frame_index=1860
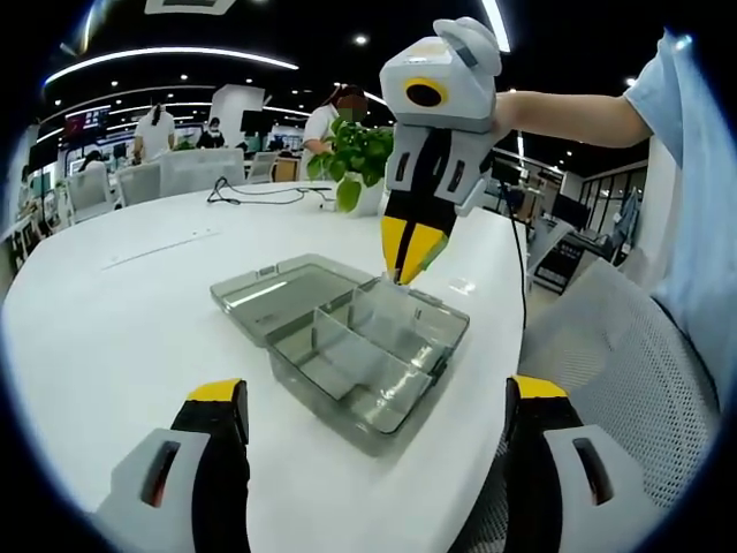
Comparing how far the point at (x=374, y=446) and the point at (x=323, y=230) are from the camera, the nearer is the point at (x=374, y=446).
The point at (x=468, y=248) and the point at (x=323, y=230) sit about 38.8 centimetres from each other.
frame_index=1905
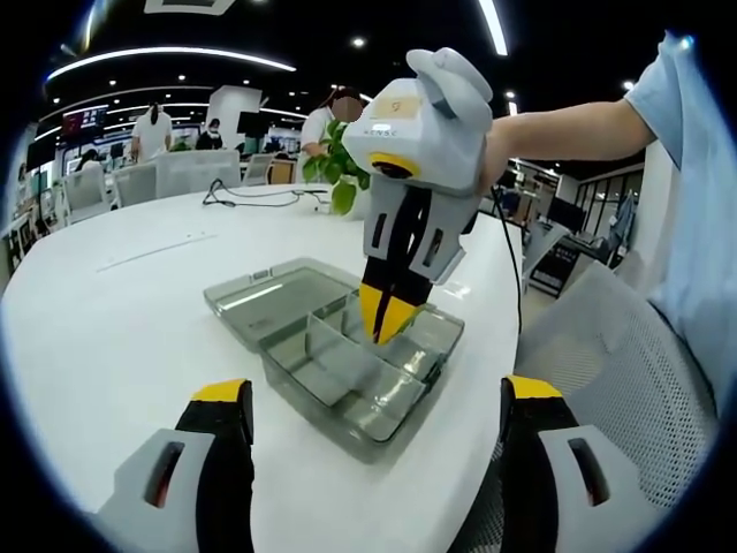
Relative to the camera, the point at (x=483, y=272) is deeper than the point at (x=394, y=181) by 35.4 centimetres.
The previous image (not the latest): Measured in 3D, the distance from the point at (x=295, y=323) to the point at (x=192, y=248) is 32.9 centimetres.
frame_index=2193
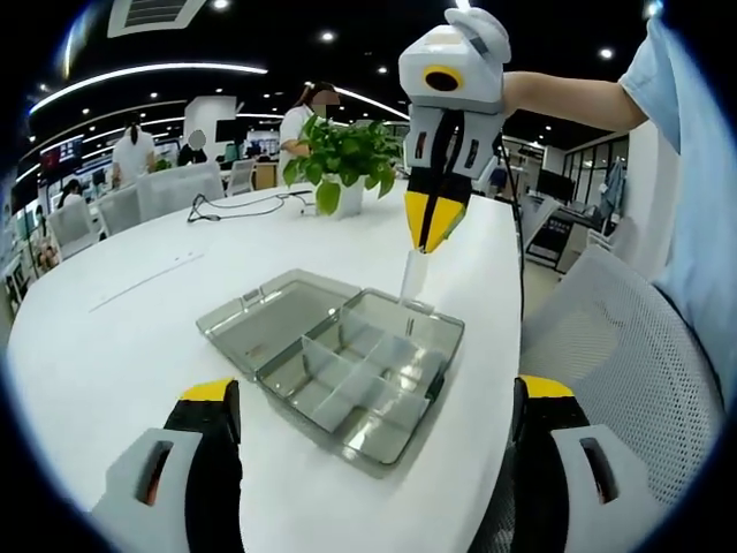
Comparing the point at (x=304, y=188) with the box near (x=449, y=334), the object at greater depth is the point at (x=304, y=188).
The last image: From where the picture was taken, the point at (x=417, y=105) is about 17.0 centimetres away.
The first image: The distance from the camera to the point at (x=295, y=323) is 19.4 centimetres.
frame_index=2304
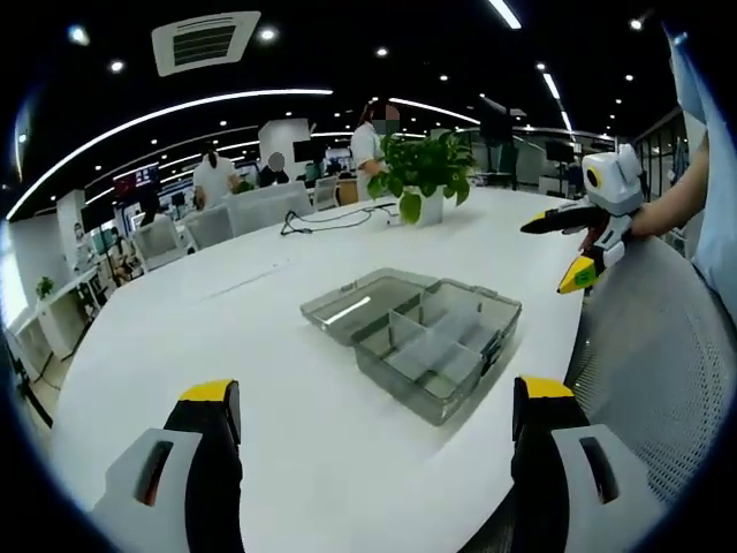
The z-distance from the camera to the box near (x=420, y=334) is 22.8 centimetres.
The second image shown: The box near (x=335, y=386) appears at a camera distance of 19.2 centimetres.
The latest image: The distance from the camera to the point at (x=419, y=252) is 54.3 centimetres.
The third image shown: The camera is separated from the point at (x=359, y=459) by 14.2 centimetres.
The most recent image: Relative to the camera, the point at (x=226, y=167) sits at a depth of 180.3 centimetres.
